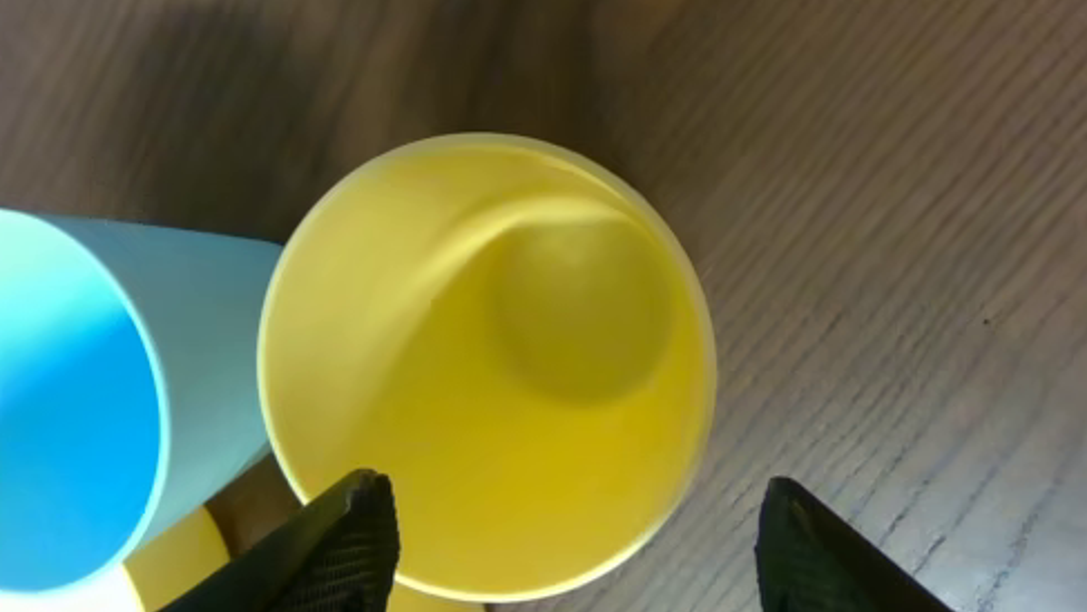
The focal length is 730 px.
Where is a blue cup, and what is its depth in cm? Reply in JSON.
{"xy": [61, 407], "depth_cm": 17.1}
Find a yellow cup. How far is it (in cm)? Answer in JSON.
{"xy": [492, 360], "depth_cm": 19.1}
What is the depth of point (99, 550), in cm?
14.0
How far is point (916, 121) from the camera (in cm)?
17.1
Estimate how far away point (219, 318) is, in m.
0.150
